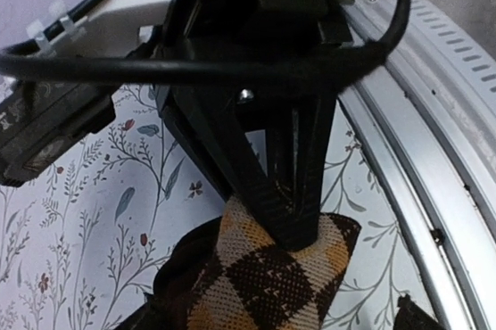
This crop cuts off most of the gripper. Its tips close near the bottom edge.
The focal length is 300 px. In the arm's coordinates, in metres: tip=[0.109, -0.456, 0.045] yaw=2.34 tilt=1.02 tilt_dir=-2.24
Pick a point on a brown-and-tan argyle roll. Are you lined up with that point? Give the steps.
Brown-and-tan argyle roll: pixel (246, 325)
Spot straight below the gripper: (279, 320)
Offset right in the image ≈ -0.009 m
Offset up in the image ≈ -0.002 m
Image right, in the arm's axes = (cos(yaw), sin(yaw)) = (cos(2.34), sin(2.34)) = (-0.696, 0.718)
Image up, in the arm's axes = (-sin(yaw), cos(yaw)) = (-0.718, -0.696)
Move = offset right × image right + offset up × image up = -0.009 × (-0.696, 0.718) + (-0.002) × (-0.718, -0.696) = (0.008, -0.005) m
Target = tip + move = (0.109, -0.456) + (0.008, -0.005) = (0.117, -0.461) m
Length of the move = √(0.008² + (-0.005)²) = 0.009 m
Lined up (within 0.02 m)? 0.009 < 0.02, so yes
